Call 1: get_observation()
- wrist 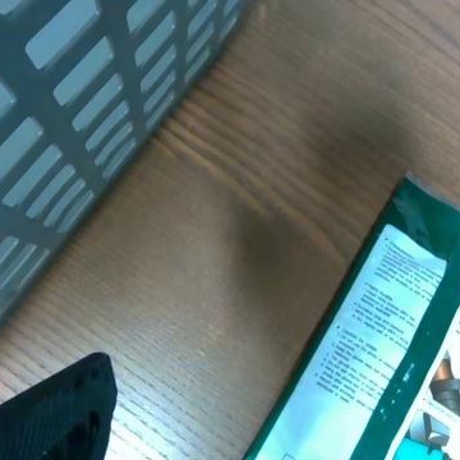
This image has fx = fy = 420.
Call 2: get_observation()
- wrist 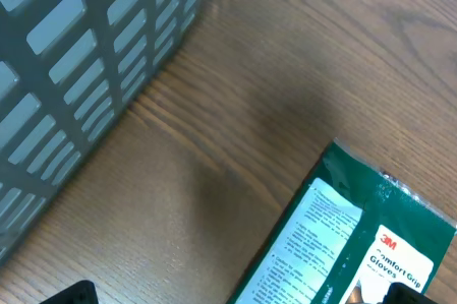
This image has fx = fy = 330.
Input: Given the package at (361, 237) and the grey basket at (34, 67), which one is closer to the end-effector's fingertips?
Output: grey basket
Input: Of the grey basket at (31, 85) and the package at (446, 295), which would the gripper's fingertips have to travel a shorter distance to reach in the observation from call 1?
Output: grey basket
